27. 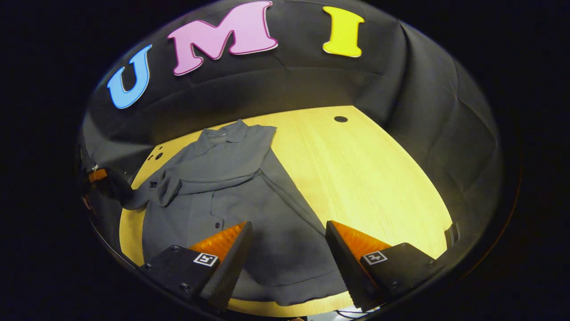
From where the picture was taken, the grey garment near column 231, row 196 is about 11.6 inches away.
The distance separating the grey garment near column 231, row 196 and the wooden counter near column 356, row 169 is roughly 11.9 inches.
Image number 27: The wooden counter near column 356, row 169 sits 12.6 inches from the camera.
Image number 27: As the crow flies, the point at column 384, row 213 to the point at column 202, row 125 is 29.2 inches.
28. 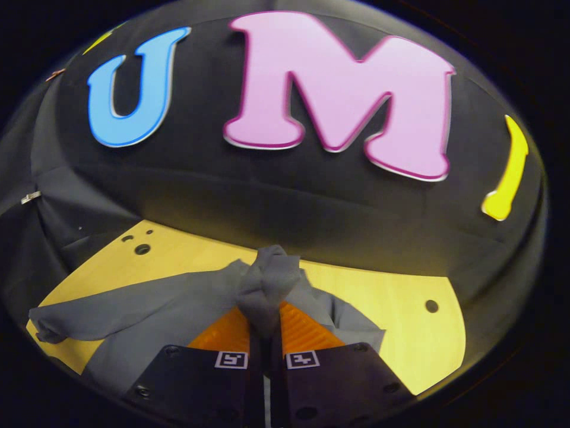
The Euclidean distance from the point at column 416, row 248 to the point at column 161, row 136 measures 23.8 inches.
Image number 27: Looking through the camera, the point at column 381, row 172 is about 11.8 inches away.
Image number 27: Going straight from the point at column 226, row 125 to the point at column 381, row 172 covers 22.7 inches.
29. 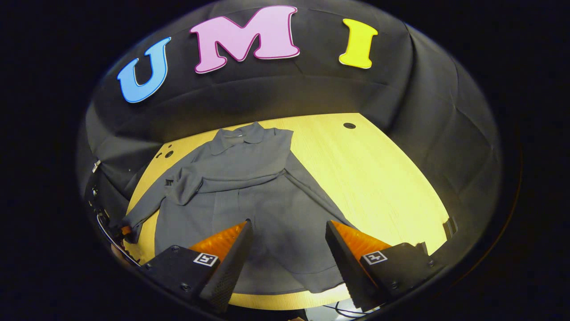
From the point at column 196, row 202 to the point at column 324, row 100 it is 25.1 inches.
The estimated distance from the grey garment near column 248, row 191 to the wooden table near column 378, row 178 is 13.7 inches.
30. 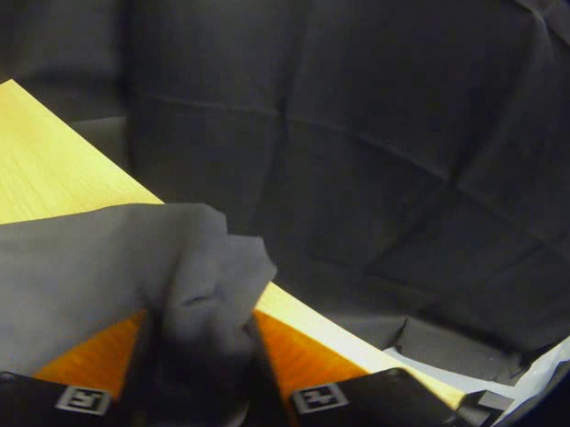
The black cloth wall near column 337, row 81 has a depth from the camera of 14.8 inches.
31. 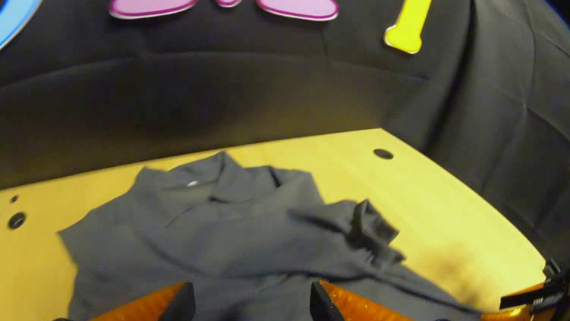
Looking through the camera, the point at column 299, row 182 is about 16.6 inches away.
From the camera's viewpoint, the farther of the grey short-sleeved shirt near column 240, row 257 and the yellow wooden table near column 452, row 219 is the yellow wooden table.
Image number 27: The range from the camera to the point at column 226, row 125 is 21.1 inches.
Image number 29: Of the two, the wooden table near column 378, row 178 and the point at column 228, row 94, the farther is the point at column 228, row 94.
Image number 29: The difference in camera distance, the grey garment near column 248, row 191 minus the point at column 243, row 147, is -5.8 inches.
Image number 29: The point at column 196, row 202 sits 12.4 inches from the camera.
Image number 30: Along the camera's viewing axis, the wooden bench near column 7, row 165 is 7.1 inches out.
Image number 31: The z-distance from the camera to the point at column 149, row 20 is 9.7 inches.
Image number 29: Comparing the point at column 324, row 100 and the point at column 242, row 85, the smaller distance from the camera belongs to the point at column 242, row 85.
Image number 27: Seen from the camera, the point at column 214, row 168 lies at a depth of 14.6 inches.
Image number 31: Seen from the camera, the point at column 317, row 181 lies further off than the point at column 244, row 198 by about 2.9 inches.
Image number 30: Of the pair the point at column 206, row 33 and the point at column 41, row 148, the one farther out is the point at column 206, row 33.
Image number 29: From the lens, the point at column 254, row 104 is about 20.6 inches away.
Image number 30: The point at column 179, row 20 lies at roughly 12.4 inches from the camera.
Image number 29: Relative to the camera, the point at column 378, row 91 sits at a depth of 19.3 inches.
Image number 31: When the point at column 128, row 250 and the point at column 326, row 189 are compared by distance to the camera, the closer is the point at column 128, row 250.
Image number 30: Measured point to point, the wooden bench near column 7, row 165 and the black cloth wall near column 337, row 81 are 16.6 inches apart.
